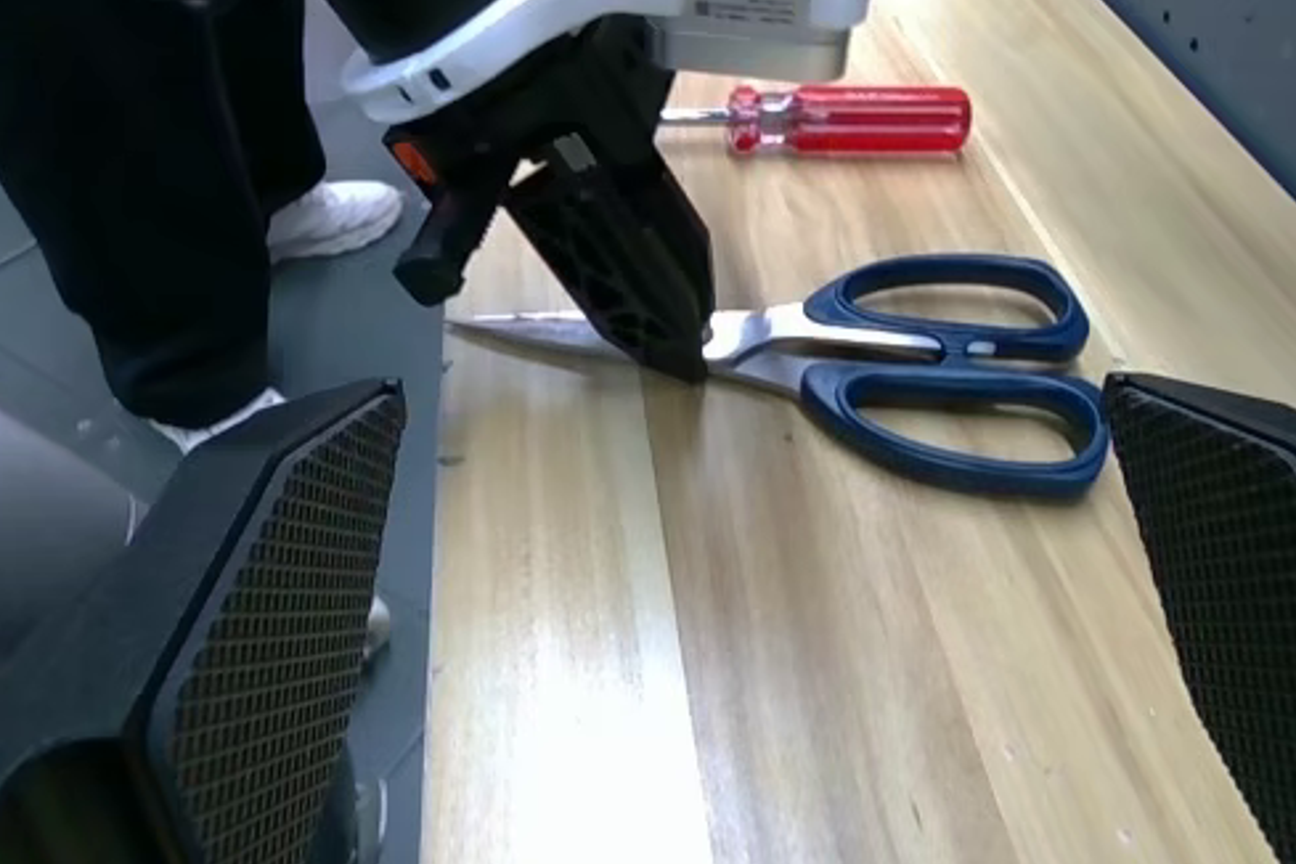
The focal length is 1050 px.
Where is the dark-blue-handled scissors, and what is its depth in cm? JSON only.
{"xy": [833, 353], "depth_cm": 29.1}
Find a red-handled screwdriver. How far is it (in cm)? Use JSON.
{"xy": [809, 120], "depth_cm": 36.4}
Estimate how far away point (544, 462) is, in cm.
26.3
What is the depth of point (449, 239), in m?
0.230
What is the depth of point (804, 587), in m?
0.239
